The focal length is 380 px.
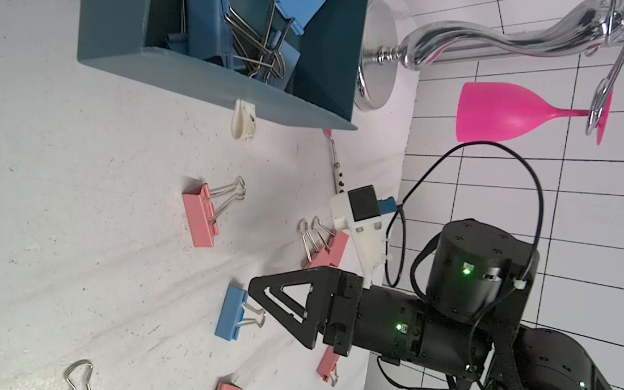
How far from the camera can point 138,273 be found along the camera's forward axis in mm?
299

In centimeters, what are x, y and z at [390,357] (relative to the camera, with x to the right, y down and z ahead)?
(6.3, 12.8, 32.7)

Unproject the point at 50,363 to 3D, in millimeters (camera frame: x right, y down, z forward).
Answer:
(-186, 112, 241)

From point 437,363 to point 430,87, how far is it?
71.9cm

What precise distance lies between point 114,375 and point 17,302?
0.10m

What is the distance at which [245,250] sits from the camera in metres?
0.42

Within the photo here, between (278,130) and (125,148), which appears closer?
(125,148)

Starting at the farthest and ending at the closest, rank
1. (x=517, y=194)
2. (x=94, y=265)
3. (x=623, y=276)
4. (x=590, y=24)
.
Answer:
(x=517, y=194), (x=623, y=276), (x=590, y=24), (x=94, y=265)

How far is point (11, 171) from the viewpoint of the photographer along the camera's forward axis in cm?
21.2

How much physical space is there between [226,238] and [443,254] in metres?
0.20

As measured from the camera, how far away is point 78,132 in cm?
24.7

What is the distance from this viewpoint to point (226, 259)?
39.3 centimetres

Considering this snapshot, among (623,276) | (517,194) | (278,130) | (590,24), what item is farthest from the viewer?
(517,194)

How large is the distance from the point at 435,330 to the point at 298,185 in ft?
0.82

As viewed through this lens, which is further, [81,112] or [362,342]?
[362,342]

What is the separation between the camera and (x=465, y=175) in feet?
2.77

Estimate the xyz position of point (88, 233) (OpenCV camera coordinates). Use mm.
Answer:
(-164, 26, 258)

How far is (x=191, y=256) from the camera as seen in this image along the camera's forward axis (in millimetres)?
350

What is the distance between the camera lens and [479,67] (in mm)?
873

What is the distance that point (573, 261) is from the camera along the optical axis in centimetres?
72.7

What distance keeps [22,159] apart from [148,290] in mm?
141

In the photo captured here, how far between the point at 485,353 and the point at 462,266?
2.59 inches
